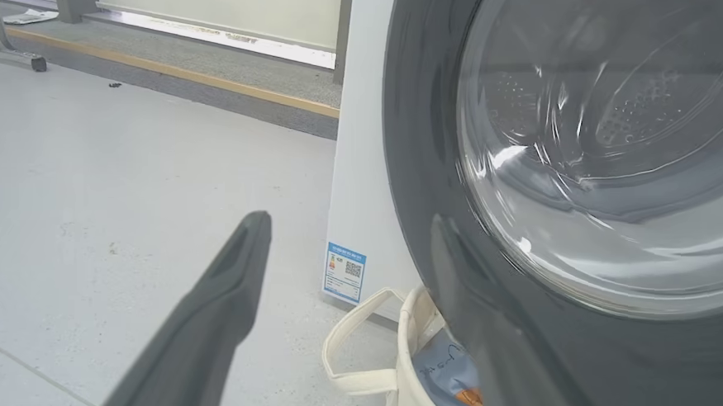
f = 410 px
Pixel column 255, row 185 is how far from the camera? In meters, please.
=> 1.009 meters.
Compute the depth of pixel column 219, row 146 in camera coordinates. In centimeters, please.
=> 115.3 centimeters.
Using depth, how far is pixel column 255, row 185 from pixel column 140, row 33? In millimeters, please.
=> 1062 millimeters.
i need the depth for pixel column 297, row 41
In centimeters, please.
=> 143.9 centimeters.
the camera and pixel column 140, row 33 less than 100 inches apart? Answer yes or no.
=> Yes.
